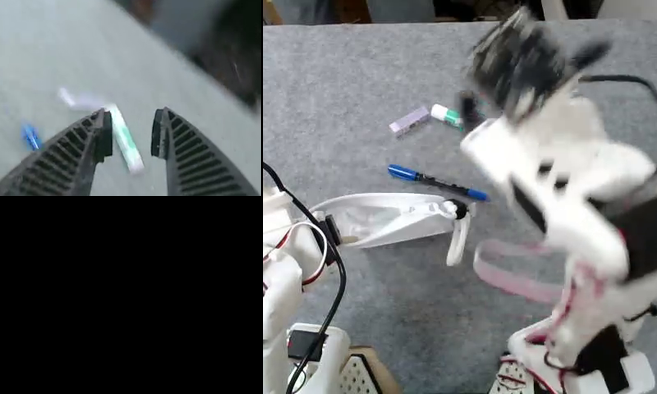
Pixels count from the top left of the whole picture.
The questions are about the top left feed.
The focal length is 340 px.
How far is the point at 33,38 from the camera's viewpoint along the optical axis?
1.587 feet

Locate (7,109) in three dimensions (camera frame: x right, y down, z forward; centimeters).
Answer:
(-15.2, 1.4, 42.1)

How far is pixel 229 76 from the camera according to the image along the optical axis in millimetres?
1571

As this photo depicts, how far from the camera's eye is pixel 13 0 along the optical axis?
0.505m

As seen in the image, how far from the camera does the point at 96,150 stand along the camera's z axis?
0.407ft

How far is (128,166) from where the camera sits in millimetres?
440

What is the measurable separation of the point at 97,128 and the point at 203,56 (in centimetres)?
150.4

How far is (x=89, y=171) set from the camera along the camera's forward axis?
11.4 cm

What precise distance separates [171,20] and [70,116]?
0.540 meters

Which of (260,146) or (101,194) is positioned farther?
(260,146)

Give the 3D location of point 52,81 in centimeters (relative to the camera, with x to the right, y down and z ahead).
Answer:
(-10.6, -2.3, 46.1)

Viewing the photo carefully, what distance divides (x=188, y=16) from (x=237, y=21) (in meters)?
0.888

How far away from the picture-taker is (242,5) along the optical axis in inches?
62.13

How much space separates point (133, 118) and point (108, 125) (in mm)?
345

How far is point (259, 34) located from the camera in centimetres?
165.7

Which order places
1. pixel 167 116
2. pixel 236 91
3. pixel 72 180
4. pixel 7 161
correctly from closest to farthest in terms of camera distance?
pixel 72 180, pixel 167 116, pixel 7 161, pixel 236 91

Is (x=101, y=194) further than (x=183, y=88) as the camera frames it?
No
